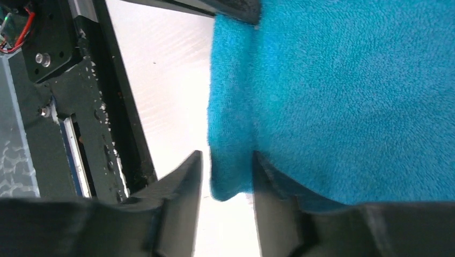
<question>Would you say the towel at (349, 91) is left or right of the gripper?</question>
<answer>right</answer>
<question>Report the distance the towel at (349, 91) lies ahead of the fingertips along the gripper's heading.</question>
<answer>0.7 inches</answer>
